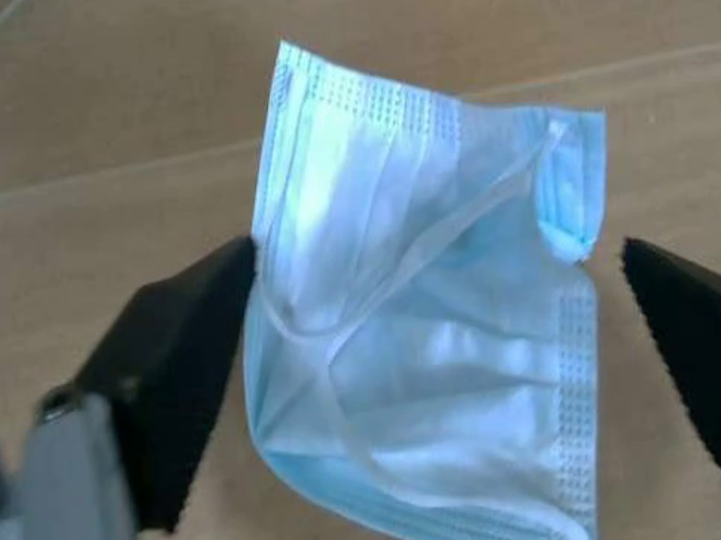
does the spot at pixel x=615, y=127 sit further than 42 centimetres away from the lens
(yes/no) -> no
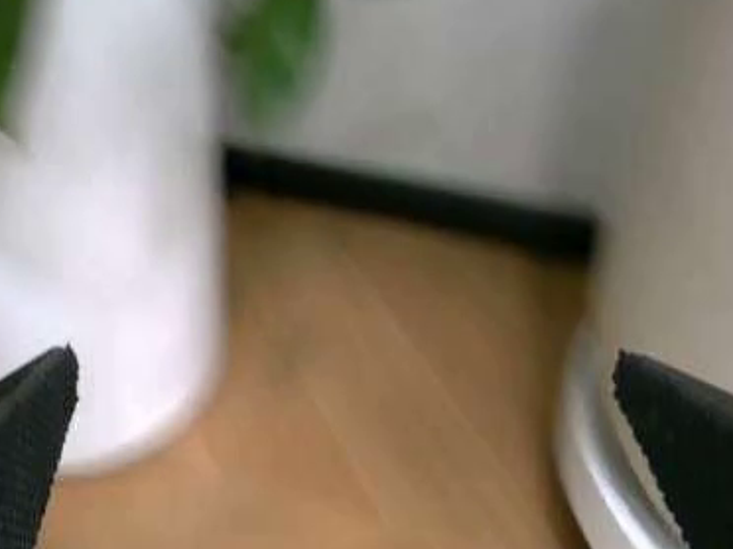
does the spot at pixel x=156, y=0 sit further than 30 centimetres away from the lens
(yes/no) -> yes
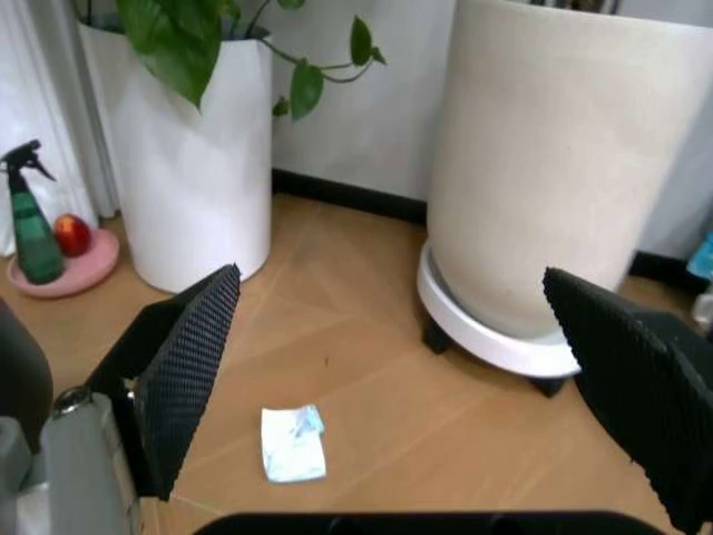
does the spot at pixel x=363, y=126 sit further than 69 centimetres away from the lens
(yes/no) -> yes
